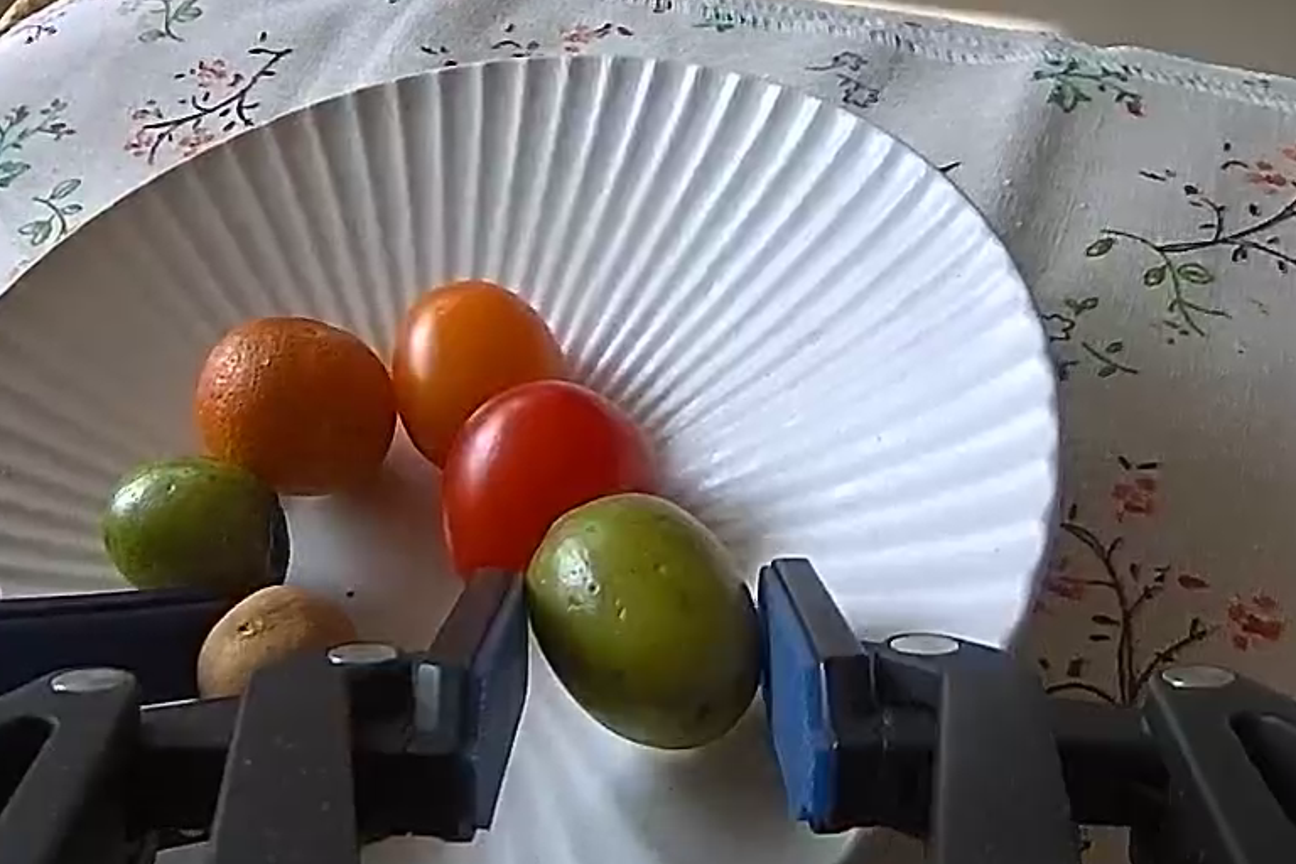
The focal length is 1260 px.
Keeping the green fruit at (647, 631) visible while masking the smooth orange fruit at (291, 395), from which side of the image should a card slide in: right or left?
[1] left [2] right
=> 1
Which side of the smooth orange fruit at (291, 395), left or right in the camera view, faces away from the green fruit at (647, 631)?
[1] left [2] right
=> 1
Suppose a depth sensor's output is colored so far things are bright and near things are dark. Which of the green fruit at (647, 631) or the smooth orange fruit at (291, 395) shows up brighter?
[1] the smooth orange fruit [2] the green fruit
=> 1
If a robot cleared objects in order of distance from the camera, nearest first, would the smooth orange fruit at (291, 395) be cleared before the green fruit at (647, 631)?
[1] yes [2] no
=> 2
